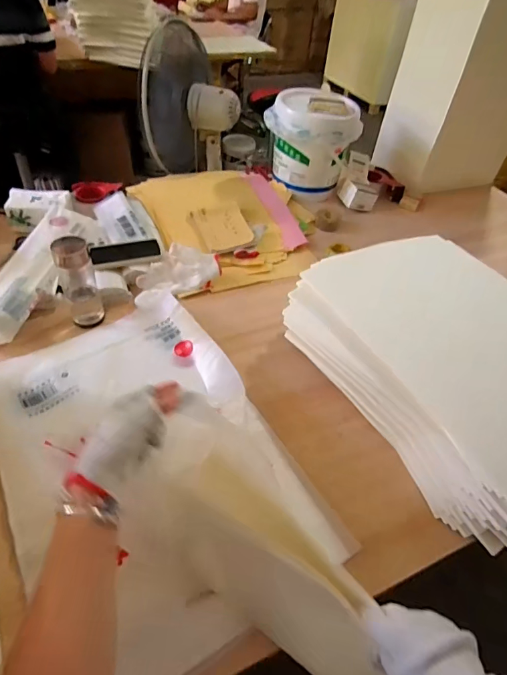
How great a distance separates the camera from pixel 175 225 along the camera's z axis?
1104 mm

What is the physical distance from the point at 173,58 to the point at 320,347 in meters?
1.023

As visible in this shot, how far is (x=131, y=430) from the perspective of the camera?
0.425 metres

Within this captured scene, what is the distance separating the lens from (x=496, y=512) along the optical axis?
540mm

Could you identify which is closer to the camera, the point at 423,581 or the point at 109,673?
the point at 109,673

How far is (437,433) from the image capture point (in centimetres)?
60.9

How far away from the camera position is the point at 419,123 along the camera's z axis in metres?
1.325

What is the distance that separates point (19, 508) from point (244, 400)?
362 mm

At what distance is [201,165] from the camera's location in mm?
1438

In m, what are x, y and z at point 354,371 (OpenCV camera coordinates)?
(0.178, 0.059, 0.732)

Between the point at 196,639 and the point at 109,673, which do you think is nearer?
the point at 109,673

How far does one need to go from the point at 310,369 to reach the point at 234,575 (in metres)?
0.391

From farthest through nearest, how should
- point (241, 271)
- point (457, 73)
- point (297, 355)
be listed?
point (457, 73) > point (241, 271) > point (297, 355)

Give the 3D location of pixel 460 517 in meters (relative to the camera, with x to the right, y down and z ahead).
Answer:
(0.303, 0.264, 0.612)

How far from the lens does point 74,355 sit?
31.99 inches

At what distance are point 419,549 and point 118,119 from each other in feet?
8.328

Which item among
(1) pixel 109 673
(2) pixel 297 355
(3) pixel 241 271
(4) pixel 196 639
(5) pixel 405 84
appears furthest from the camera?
(5) pixel 405 84

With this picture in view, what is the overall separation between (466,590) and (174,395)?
139.0 cm

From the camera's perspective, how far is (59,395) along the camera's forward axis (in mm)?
735

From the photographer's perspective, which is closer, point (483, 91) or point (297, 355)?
point (297, 355)

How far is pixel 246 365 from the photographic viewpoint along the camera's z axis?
81.9cm

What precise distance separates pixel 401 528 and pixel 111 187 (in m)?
1.088

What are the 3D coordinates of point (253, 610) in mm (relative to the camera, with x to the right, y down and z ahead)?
(0, 342, 523)
